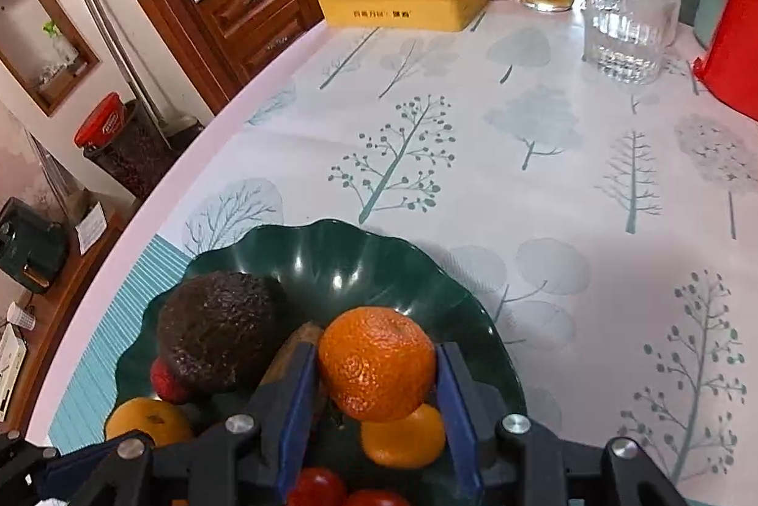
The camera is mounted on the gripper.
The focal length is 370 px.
Grasp planning: width of the large orange at (376, 357)?
[a] 2.0 cm [b] 1.2 cm [c] 0.7 cm [d] 3.6 cm
-> [d]
Which object lies further away from the lens, the large orange at (376, 357) or the red fruit at (315, 498)?
[a] the large orange [b] the red fruit
-> [b]
What's the depth to the smaller orange at (410, 443)?
[a] 5.9 cm [b] 9.0 cm [c] 3.9 cm [d] 13.7 cm
-> [d]
